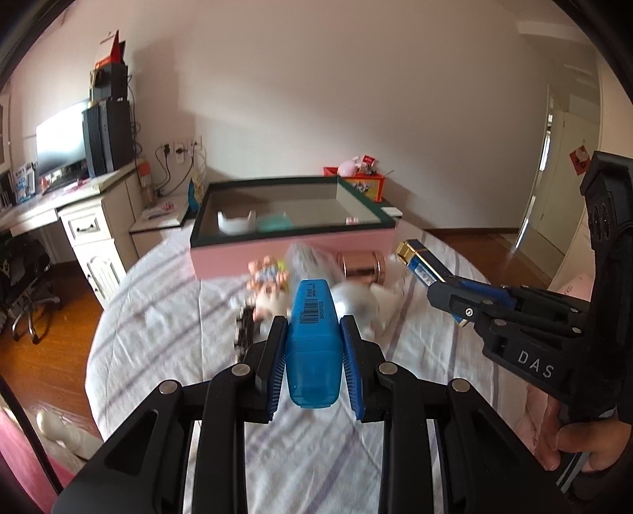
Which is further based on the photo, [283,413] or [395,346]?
[395,346]

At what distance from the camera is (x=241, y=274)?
0.303 metres

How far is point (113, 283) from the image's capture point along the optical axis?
2.992ft

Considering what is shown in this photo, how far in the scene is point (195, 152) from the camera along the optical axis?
1.173 meters

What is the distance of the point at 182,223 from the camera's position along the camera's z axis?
1046 millimetres

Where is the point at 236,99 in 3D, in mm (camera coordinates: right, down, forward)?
(-409, -878, 1074)

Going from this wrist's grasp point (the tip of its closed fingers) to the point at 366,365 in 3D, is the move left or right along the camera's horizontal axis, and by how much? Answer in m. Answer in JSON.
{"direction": "right", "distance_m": 0.019}

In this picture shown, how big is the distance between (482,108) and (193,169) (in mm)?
2249

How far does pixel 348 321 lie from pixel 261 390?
5.7 centimetres

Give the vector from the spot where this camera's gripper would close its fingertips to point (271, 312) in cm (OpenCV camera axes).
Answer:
(-3.8, 1.6, 9.9)

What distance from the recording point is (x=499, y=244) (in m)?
2.073

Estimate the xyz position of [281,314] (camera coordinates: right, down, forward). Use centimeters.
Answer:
(-2.9, 5.2, 23.1)

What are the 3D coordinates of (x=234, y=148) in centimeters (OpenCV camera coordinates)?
(-43.7, -63.3, 122.8)

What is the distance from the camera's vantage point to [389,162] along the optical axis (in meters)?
1.505

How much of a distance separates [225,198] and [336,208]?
8.96 inches

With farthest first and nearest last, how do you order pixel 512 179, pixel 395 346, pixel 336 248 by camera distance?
pixel 512 179
pixel 336 248
pixel 395 346

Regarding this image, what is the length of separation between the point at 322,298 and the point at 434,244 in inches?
13.40

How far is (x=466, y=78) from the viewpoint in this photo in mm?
1214

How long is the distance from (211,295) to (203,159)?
1.230 metres

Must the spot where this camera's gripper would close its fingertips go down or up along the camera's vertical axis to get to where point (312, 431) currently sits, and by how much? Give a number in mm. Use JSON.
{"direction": "down", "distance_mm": 94}

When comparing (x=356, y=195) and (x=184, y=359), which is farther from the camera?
(x=356, y=195)

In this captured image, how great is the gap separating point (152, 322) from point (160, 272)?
9.2cm

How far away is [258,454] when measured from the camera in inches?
5.15

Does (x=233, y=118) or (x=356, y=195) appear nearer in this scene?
(x=356, y=195)

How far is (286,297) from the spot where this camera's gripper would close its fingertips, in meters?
0.108

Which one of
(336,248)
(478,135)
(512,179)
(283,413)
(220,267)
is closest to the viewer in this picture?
(283,413)

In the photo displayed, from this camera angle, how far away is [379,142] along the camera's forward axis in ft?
4.628
